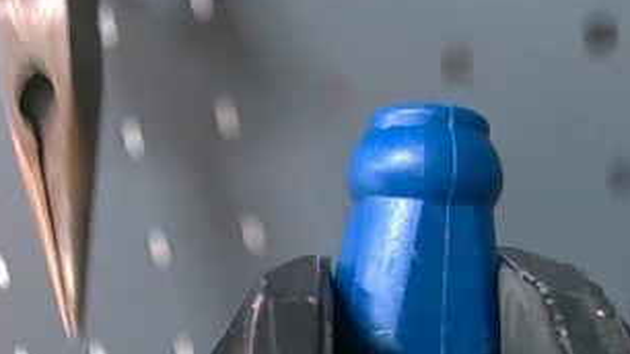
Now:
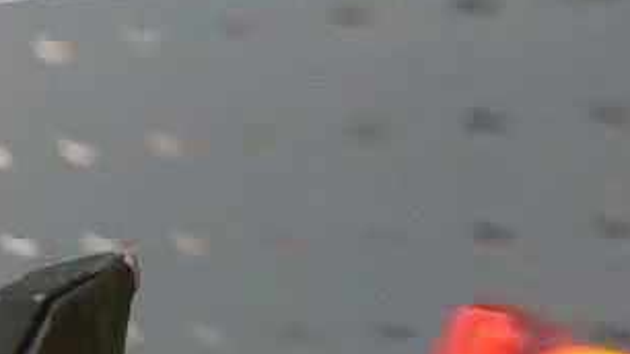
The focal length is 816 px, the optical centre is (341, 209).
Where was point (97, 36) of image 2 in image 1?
out of view
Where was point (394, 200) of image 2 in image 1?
out of view
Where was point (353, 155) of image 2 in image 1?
out of view
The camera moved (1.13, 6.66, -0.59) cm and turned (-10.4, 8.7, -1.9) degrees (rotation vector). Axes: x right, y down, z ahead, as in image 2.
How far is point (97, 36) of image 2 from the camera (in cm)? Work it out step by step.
In image 1: out of view, so can't triangulate
Depth ≈ 22.4 cm
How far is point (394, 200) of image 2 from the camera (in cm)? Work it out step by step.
In image 1: out of view, so can't triangulate
Depth ≈ 21.8 cm
